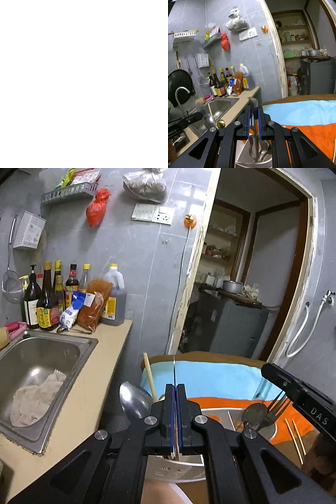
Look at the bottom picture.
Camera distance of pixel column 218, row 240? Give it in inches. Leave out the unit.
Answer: 69.7
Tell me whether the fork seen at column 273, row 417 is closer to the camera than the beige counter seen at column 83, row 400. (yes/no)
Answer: yes
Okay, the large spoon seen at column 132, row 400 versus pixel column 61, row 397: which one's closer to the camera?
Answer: large spoon seen at column 132, row 400
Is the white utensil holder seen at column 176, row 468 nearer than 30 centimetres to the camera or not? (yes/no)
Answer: yes
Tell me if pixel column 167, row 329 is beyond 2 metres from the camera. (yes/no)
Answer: no
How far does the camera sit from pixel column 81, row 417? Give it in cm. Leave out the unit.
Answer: 25.1
